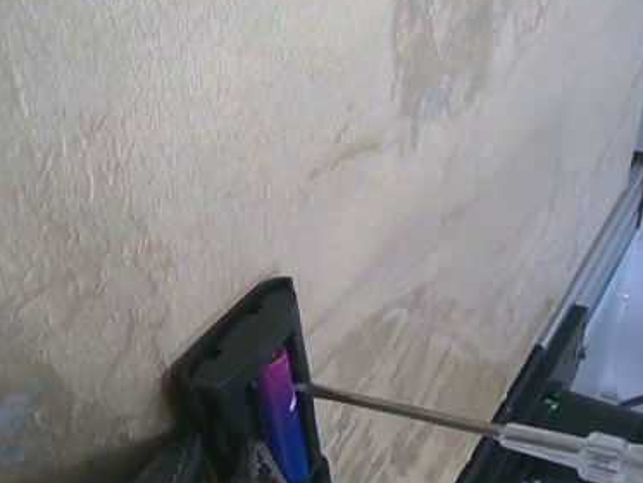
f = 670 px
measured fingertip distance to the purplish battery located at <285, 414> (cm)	2.0
